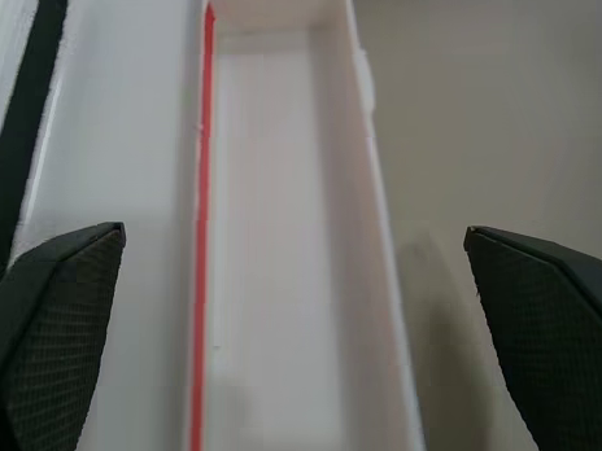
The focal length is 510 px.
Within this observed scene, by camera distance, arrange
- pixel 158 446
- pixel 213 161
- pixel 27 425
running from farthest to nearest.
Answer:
pixel 213 161
pixel 158 446
pixel 27 425

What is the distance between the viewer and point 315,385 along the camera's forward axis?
105mm

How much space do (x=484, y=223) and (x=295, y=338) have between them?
0.049 meters

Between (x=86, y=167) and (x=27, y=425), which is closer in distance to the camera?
(x=27, y=425)

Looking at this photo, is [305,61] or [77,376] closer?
[77,376]

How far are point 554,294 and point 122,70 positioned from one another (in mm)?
120

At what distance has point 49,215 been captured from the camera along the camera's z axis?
11.9cm

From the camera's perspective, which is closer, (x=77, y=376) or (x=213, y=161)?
(x=77, y=376)

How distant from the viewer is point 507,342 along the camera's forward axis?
0.089 meters

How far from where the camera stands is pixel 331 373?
0.106 meters

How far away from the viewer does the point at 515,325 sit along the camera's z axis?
87mm

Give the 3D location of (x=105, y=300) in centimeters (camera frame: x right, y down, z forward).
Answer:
(-3.4, 1.3, 8.9)

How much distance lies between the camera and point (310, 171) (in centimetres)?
12.6

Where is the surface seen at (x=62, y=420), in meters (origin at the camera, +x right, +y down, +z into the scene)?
(-0.033, 0.027, 0.069)

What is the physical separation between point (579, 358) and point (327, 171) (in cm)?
6.9

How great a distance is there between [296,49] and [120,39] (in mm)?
52

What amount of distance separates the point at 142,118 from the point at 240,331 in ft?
0.206

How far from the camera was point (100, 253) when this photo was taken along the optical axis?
8.6cm

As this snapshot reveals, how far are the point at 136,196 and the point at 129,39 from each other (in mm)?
54

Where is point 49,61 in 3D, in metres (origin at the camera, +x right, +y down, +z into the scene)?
(-0.072, -0.047, 0.139)

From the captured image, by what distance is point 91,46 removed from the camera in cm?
14.4

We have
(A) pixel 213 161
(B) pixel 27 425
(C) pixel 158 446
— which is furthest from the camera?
(A) pixel 213 161

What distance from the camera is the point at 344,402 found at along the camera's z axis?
10.3cm
